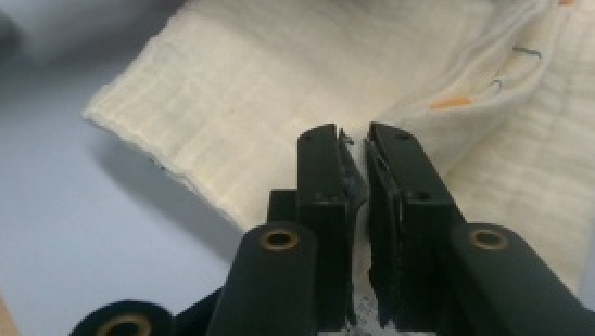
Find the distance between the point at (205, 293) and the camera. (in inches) Roughly 5.6 in.
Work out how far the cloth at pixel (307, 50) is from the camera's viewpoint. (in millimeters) Roughly 161 mm.
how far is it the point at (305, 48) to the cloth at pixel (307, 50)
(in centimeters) Roughly 0.1 cm.
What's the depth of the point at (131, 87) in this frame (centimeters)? Roughly 15.5 cm.
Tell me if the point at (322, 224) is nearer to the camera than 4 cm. No.
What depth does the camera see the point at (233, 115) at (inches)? Roughly 5.9 in.
